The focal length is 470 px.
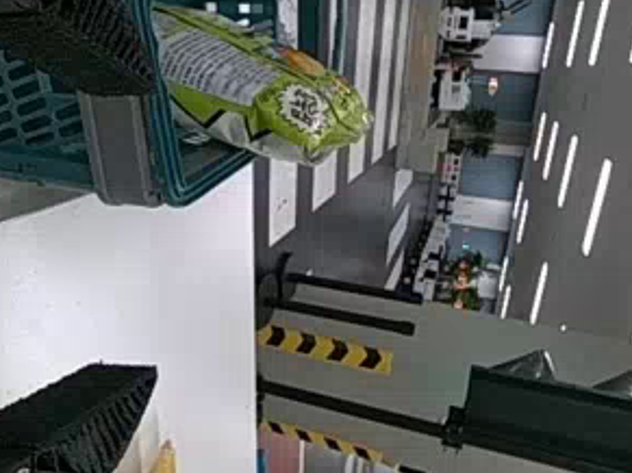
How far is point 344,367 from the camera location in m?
2.69

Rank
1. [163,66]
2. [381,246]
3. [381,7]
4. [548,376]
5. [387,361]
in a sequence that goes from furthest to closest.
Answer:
[381,246] → [381,7] → [387,361] → [548,376] → [163,66]

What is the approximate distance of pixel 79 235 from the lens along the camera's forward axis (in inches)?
15.96

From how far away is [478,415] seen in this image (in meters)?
1.71

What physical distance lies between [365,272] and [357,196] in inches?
58.81

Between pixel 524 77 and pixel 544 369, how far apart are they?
13.67 meters

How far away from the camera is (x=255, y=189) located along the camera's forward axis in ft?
8.12

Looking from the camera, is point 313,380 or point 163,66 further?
point 313,380

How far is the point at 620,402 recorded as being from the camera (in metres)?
1.59

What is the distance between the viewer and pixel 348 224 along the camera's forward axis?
14.975 ft

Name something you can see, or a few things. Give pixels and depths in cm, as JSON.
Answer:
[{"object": "crate", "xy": [14, 92], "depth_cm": 25.4}, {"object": "green bag", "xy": [274, 98], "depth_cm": 28.9}]

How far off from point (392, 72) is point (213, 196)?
5239mm

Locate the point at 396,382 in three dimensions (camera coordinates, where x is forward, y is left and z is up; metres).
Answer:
(2.606, -0.447, -0.813)

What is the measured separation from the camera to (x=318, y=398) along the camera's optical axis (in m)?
1.84

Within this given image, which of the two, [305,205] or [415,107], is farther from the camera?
[415,107]

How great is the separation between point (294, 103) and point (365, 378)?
2.55 meters

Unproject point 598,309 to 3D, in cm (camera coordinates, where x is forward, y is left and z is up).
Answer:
(518.9, -318.8, -82.4)

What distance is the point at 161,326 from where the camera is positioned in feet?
1.78
